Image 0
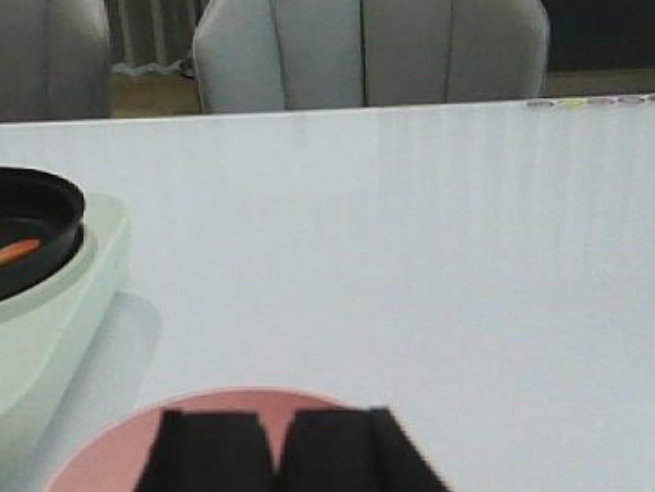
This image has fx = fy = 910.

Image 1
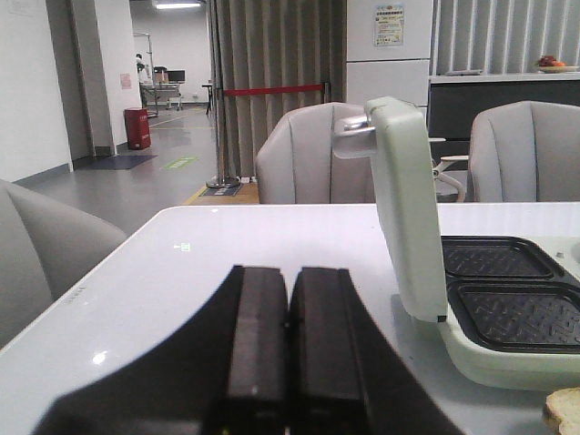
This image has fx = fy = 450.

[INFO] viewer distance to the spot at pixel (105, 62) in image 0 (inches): 52.7
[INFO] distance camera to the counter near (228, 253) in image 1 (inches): 28.2
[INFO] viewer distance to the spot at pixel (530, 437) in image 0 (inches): 17.1
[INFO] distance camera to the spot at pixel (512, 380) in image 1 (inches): 14.2
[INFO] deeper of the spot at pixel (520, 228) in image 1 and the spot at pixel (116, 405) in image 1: spot at pixel (520, 228) in image 1
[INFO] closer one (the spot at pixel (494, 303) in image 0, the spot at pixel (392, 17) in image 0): spot at pixel (494, 303) in image 0
